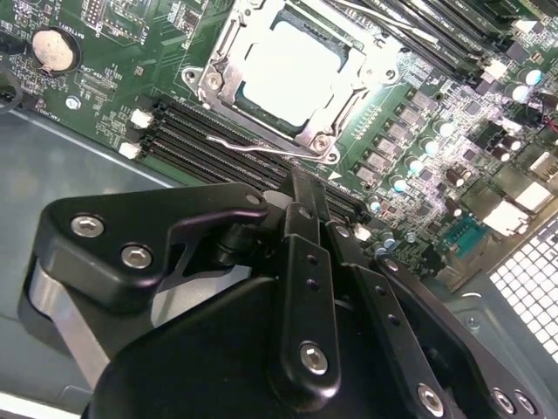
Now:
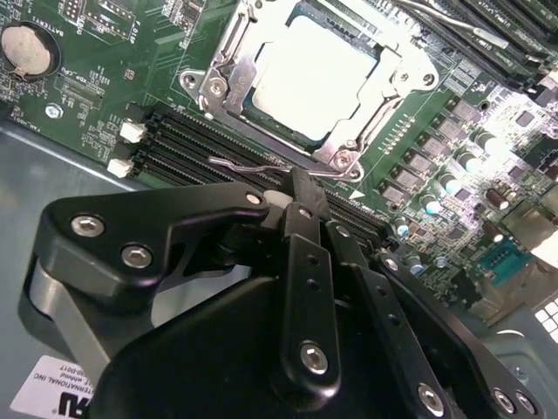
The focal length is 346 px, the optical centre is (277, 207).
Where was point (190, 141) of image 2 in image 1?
[190, 128]
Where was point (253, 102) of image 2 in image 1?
[244, 94]
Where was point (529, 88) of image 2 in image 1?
[471, 80]
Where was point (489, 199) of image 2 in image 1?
[449, 179]
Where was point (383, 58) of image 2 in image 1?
[351, 56]
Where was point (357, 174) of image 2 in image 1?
[334, 157]
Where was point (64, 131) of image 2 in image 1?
[80, 120]
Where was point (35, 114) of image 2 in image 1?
[56, 106]
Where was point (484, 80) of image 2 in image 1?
[436, 75]
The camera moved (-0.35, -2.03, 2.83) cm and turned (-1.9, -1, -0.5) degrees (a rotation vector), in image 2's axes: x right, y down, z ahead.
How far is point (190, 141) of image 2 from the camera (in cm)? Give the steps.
Same point in image 1: (190, 128)
Lens distortion: small
Without the rotation = (190, 128) rotated by (1.9, 1, 0.5) degrees = (196, 115)
Disparity in y = 115 - 141 = -26 px
Pixels from centre = 115 - 207 = -92 px
Depth = (focal length * move down - pixels from centre * move ahead) / disparity = (346 * (-2.03) - (-92) * 2.83) / (-26) = (-702.38 - (-260.36)) / (-26) = -442.02 / (-26) = 17.0 cm
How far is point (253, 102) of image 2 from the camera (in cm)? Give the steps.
Same point in image 1: (244, 94)
Lens distortion: small
Without the rotation = (244, 94) rotated by (1.9, 1, 0.5) degrees = (251, 81)
Disparity in y = 81 - 102 = -21 px
Pixels from centre = 81 - 207 = -126 px
Depth = (focal length * move down - pixels from centre * move ahead) / disparity = (346 * (-2.03) - (-126) * 2.83) / (-21) = (-702.38 - (-356.58)) / (-21) = -345.8 / (-21) = 16.5 cm
